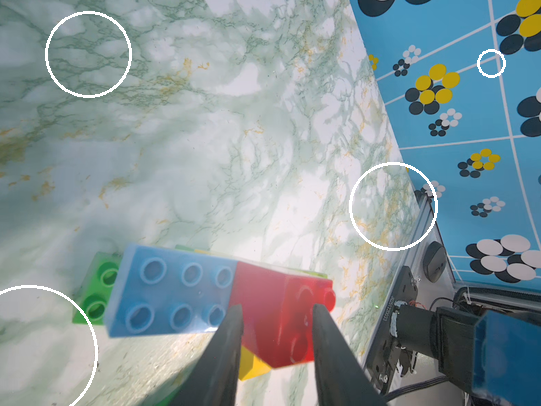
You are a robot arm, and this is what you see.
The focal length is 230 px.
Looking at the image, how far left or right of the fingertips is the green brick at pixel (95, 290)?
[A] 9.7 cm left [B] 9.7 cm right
[A]
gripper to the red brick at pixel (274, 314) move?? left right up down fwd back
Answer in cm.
0.1 cm right, then 0.7 cm up, then 0.4 cm back
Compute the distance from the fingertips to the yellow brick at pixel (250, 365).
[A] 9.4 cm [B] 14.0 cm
[B]
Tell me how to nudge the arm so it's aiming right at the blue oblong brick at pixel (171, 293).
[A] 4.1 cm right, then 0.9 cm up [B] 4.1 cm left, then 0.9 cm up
[B]
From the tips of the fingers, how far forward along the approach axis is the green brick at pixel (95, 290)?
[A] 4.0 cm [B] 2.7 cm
[B]
